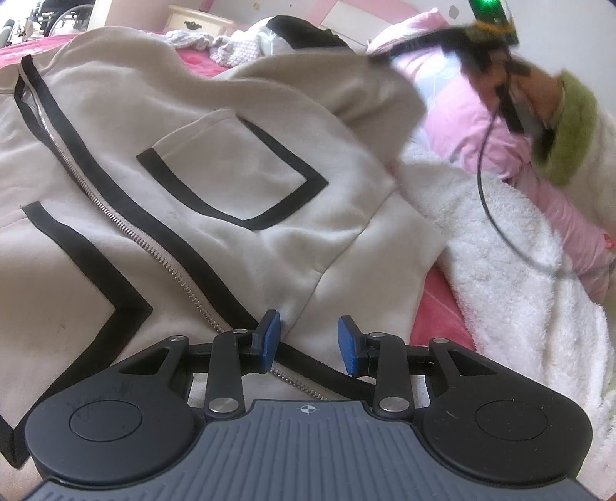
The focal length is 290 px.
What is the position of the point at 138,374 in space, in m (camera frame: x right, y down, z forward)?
(-0.055, 0.038, 0.073)

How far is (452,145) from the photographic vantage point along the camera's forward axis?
536 mm

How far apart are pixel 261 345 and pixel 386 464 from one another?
67 millimetres

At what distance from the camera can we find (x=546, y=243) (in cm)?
23.3

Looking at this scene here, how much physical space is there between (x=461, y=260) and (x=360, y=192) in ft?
0.438

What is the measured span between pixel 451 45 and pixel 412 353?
272 mm

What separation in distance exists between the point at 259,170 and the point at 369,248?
4.19 inches

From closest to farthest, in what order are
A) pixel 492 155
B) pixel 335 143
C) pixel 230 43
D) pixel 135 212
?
pixel 135 212, pixel 335 143, pixel 492 155, pixel 230 43

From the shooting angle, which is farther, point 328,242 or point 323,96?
point 323,96

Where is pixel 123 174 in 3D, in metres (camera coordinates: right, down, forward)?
(-0.133, -0.056, 0.167)

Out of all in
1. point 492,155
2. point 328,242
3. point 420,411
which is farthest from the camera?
point 492,155

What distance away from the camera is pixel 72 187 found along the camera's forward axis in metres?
0.144

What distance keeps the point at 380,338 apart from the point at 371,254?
0.377 ft

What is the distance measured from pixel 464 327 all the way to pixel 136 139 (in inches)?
13.56

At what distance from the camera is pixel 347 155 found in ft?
0.856

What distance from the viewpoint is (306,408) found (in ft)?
0.207

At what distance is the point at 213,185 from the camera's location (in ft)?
0.663

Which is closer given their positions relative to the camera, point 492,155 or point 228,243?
point 228,243

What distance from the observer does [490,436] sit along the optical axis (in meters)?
0.046

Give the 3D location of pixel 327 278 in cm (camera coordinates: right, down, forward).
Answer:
(0.9, 1.6, 19.1)

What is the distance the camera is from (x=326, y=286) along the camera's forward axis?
0.187 m

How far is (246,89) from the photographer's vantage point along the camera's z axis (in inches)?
10.23

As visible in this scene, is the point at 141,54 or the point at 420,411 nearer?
the point at 420,411
